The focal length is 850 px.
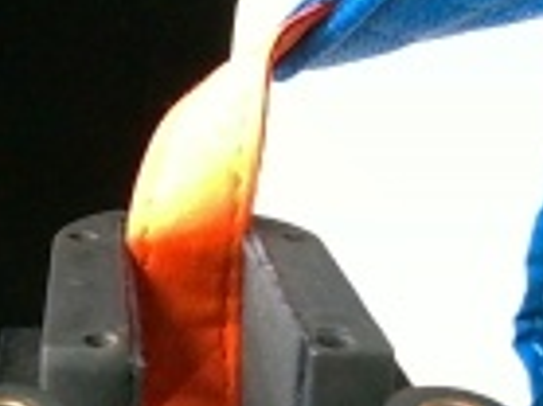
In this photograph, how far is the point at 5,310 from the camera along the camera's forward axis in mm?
1255

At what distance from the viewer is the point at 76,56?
136.6 centimetres

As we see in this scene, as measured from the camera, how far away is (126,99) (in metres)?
1.42

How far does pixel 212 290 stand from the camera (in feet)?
0.39

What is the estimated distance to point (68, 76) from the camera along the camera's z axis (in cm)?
135.3

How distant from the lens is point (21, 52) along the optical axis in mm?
1307

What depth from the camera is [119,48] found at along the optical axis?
141.5cm
